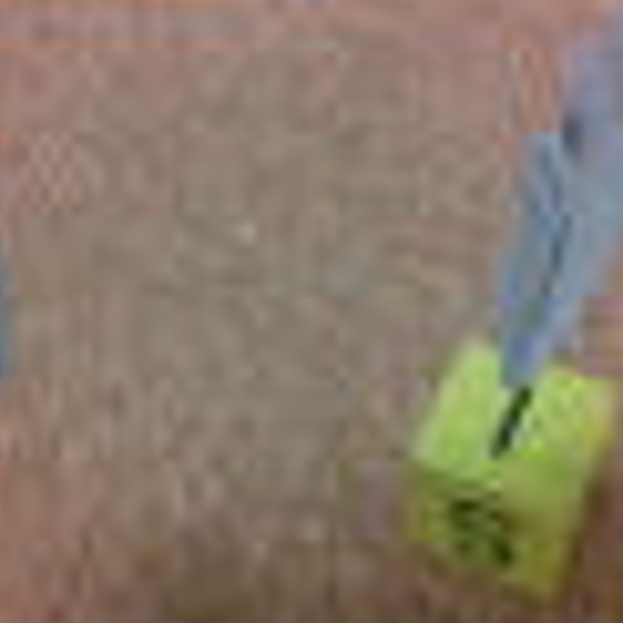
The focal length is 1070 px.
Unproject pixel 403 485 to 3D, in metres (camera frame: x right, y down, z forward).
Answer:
(0.022, 0.042, 0.258)

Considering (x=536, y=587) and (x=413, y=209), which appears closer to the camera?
(x=536, y=587)

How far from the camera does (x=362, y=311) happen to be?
0.293 meters

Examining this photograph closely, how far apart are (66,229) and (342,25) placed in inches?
4.96

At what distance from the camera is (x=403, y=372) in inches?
10.99

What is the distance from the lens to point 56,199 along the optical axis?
329 millimetres

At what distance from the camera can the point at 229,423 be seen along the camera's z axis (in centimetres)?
27.2

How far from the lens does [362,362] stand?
11.10 inches

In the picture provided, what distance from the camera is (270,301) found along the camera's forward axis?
29.7 cm

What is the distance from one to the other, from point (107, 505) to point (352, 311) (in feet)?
0.276

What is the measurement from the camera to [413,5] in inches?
15.01

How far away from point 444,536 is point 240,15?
0.219 metres

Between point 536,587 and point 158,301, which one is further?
point 158,301

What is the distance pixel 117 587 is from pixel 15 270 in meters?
0.108

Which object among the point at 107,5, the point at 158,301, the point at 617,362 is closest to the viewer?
the point at 617,362

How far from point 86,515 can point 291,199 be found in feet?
0.381

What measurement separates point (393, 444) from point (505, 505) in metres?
0.052

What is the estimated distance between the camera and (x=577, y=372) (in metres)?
0.276

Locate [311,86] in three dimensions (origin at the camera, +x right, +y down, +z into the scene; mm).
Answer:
(0, -74, 356)

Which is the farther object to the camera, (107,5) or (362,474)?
(107,5)

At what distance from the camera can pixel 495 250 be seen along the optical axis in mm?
305

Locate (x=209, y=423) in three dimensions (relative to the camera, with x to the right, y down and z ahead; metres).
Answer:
(-0.026, 0.029, 0.272)

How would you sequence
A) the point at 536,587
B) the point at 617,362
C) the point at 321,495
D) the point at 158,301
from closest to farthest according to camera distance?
the point at 536,587, the point at 321,495, the point at 617,362, the point at 158,301
